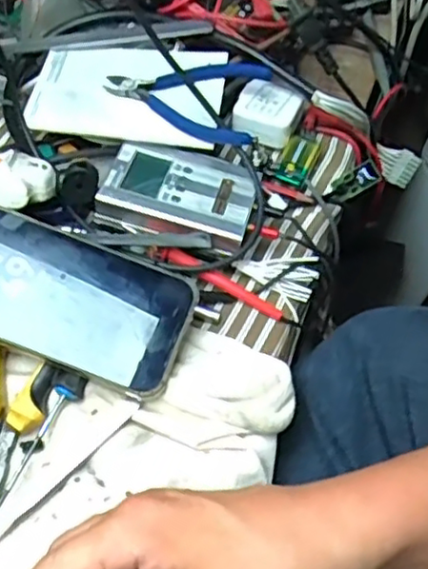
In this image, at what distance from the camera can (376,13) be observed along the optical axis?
23.47 inches

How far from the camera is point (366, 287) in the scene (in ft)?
2.828

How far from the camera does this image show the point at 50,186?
429mm

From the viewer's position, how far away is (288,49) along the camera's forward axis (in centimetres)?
55.9

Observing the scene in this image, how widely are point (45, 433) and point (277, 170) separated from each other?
254 mm

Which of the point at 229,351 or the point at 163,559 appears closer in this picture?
the point at 163,559

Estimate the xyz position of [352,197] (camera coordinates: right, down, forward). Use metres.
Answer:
(0.104, -0.065, 0.500)

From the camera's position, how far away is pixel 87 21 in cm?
52.5

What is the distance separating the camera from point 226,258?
44.5 centimetres

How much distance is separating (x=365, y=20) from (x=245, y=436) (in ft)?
1.293

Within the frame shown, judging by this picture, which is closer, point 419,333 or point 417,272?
point 419,333

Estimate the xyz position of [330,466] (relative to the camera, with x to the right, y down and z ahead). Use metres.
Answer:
(0.073, 0.114, 0.413)

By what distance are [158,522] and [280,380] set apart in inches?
6.36

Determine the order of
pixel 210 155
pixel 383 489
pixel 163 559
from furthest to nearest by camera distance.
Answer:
pixel 210 155
pixel 383 489
pixel 163 559

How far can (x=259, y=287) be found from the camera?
0.454 metres

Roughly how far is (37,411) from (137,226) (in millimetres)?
145

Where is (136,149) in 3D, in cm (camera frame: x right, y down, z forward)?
(-5.5, -9.6, 46.7)

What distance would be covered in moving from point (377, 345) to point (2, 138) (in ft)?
1.050

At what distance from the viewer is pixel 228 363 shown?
16.16 inches

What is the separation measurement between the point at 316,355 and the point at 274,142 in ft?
0.550

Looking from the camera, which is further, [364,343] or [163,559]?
[364,343]

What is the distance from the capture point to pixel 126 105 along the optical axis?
1.559ft

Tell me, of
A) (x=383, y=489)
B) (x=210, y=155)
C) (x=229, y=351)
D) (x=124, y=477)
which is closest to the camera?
(x=383, y=489)
